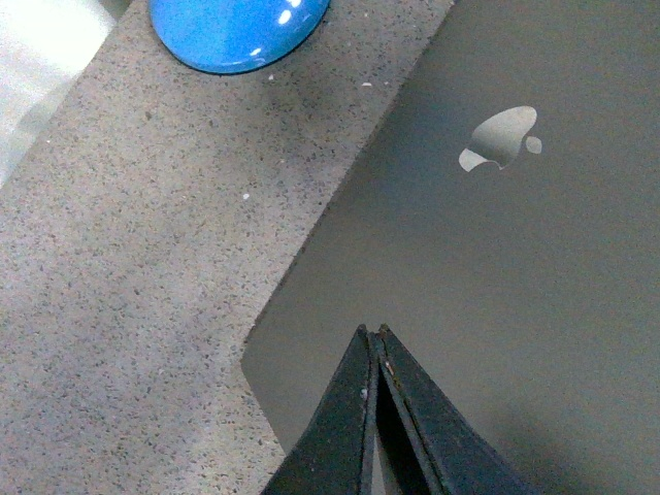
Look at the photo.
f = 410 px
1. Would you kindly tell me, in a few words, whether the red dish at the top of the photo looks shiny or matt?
It's shiny, but blue, not red.
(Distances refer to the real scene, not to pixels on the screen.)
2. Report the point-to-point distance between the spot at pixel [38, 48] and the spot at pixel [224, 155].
Around 15.8 cm
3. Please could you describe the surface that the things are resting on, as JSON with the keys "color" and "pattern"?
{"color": "grey-beige", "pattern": "speckled"}
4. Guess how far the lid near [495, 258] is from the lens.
Around 21.6 cm
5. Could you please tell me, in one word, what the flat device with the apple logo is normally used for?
Computing
